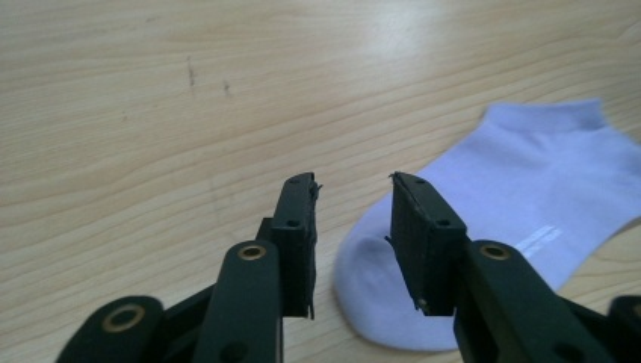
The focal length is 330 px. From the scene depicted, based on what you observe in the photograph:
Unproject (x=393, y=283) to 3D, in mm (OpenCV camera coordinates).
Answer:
(32, 44, 141)

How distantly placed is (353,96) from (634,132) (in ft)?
0.549

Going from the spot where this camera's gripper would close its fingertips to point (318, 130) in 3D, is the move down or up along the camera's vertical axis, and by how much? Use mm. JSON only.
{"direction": "up", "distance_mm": 36}

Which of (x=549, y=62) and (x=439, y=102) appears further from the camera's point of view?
(x=549, y=62)

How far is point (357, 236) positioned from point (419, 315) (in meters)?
0.042

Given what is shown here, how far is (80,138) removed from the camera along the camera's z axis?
0.603 feet

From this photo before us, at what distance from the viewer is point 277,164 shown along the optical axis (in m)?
0.177

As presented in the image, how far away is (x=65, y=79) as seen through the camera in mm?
208

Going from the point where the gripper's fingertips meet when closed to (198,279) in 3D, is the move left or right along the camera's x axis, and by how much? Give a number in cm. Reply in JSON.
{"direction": "left", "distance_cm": 6.4}

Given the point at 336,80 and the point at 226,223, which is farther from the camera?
the point at 336,80

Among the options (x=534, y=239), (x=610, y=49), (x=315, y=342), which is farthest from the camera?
(x=610, y=49)

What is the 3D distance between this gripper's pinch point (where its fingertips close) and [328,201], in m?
0.054

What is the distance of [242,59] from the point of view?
0.220 metres

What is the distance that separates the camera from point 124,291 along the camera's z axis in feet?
0.464

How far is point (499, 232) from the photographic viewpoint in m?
0.155

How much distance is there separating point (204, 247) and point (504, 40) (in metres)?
0.244

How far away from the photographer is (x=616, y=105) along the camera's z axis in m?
0.203

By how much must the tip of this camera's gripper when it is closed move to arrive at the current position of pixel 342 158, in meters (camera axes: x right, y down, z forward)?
(0.002, -0.019, 0.067)

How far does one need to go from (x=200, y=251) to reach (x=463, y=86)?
0.604 ft

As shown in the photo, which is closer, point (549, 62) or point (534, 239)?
point (534, 239)

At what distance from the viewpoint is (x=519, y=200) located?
0.164 m

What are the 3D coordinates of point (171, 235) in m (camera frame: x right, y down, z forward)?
(-0.070, 0.026, 0.155)

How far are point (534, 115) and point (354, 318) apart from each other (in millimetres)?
150

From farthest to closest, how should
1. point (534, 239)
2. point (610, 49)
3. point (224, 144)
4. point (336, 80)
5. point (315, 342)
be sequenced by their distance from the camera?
point (610, 49)
point (336, 80)
point (224, 144)
point (534, 239)
point (315, 342)

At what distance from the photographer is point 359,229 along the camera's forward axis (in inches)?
6.20

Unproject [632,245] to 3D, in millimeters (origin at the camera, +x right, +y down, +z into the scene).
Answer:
(150, 31, 156)

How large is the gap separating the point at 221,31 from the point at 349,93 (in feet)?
0.357
